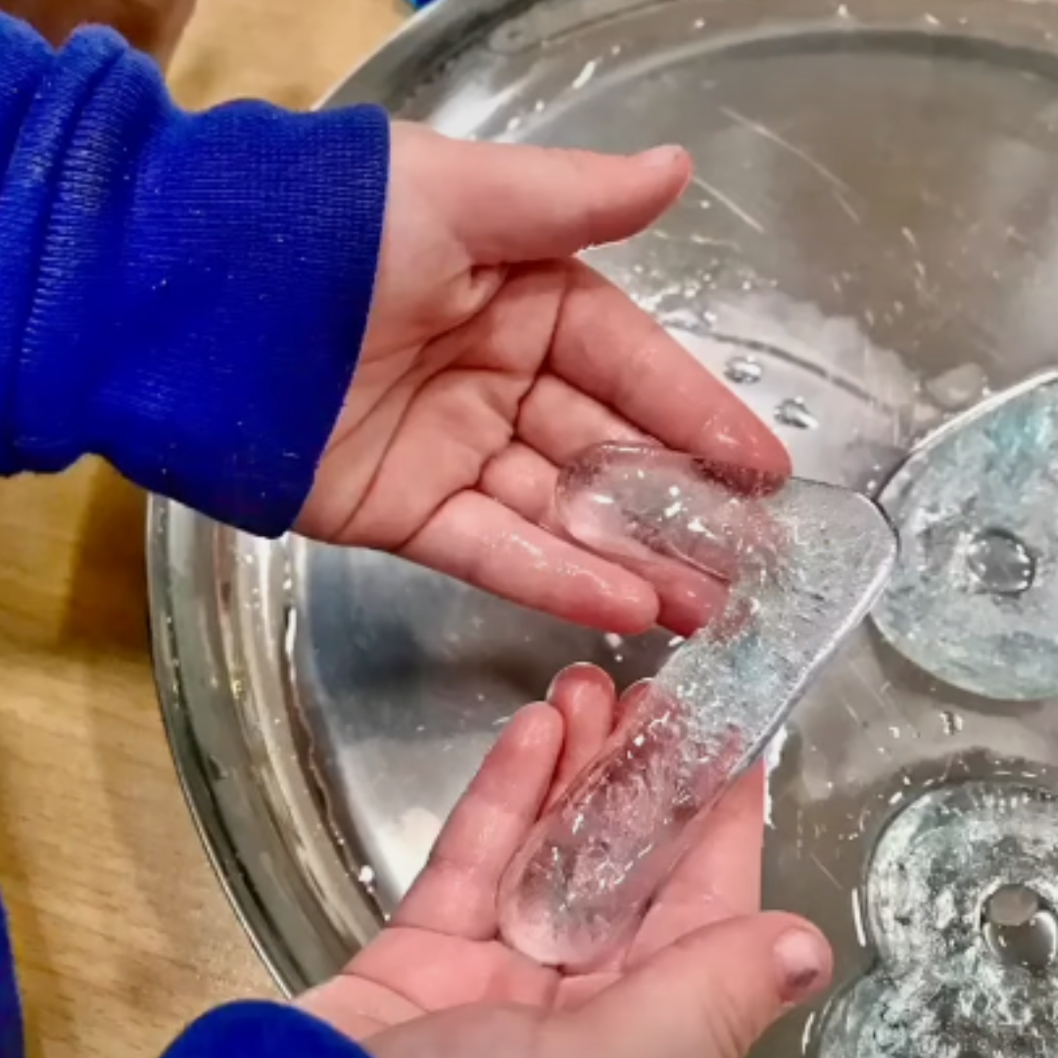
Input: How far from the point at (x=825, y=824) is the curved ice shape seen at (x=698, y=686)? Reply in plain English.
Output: Best guess: 2.3 inches.
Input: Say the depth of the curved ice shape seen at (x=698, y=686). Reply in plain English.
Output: Maybe 17.9 inches.
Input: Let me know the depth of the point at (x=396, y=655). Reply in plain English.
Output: The depth is 20.2 inches.
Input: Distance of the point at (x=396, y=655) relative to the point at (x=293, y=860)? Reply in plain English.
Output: 2.0 inches or so.
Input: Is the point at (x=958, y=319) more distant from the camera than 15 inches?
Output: yes
